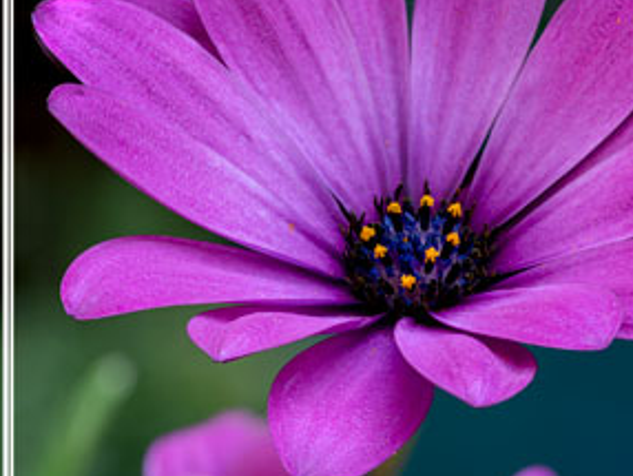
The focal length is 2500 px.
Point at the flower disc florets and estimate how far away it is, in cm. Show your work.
Pixel: (414, 255)
Endpoints: (346, 260), (490, 249)
Size in pixels = √((490 - 346)² + (260 - 249)²) = 144 px
True size ≈ 1.2 cm
Depth = focal length · true size / size in pixels = 2500 · 1.2 / 144 = 20.8 cm
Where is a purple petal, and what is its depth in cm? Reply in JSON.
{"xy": [476, 7], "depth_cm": 20.9}
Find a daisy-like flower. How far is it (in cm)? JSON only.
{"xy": [428, 145], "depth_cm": 21.2}
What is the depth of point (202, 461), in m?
0.219
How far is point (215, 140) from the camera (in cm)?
20.1
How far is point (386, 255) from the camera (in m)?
0.203
